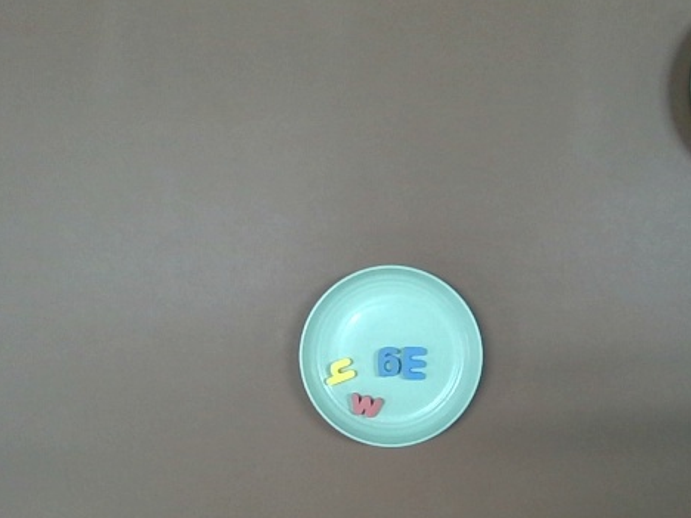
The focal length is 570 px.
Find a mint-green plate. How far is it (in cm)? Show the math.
Position in the image: (393, 307)
Endpoints: (300, 356), (482, 356)
Size in pixels = 482 - 300 = 182 px
True size ≈ 20.0 cm
Depth = focal length · true size / size in pixels = 570 · 20.0 / 182 = 62.6 cm
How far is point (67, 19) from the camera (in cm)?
62.7
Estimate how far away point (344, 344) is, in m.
0.648
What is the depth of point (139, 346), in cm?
65.5
